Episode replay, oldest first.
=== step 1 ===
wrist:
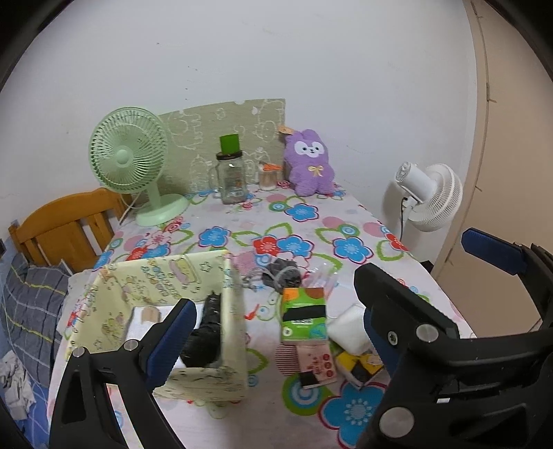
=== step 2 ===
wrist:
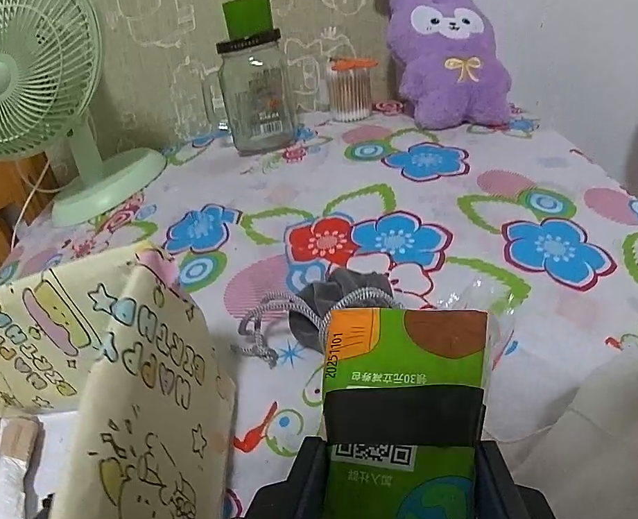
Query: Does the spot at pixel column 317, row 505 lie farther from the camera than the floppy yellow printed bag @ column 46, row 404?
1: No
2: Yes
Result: 1
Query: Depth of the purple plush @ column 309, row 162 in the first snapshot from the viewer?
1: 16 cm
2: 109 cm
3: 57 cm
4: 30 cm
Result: 3
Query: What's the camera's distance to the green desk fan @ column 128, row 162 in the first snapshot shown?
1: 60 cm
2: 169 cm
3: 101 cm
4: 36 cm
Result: 4
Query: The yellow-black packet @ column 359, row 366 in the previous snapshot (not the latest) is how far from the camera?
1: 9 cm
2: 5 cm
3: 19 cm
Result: 3
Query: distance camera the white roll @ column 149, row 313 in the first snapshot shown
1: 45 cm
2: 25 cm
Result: 2
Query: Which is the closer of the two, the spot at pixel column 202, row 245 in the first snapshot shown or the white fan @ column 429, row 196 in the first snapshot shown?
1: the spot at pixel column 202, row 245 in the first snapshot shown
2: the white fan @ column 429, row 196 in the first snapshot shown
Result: 1
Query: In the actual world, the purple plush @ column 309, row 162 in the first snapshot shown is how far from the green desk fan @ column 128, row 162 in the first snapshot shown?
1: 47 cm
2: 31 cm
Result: 1
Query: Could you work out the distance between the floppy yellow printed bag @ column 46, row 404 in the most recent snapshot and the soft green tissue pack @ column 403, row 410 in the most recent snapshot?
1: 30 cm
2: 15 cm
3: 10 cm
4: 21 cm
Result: 4
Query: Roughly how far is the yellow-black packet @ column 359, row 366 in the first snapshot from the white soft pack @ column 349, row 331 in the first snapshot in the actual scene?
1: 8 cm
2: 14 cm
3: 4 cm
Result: 3
